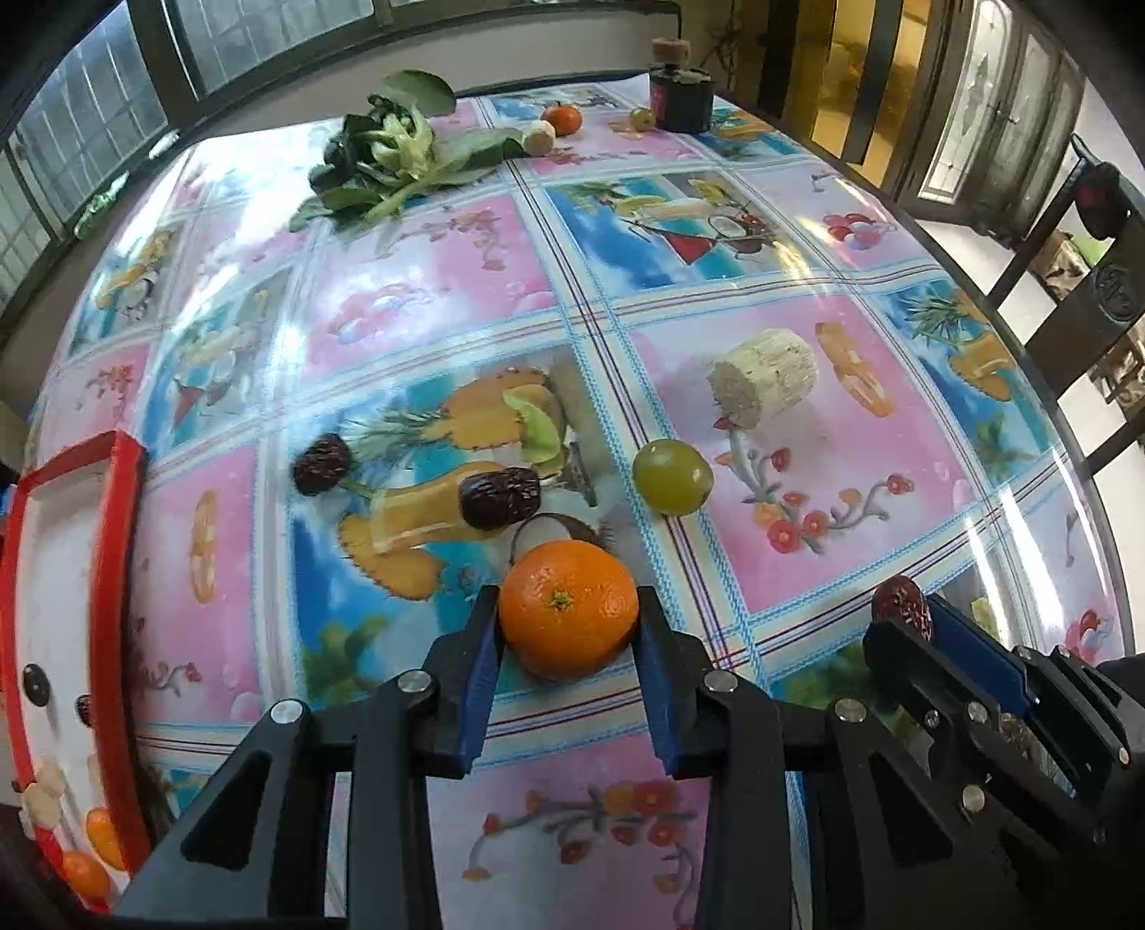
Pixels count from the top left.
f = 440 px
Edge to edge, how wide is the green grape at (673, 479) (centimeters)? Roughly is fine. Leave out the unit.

2

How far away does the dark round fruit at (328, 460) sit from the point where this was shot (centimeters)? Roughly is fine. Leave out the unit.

14

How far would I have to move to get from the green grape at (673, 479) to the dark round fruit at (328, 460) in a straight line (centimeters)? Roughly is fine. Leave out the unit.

12

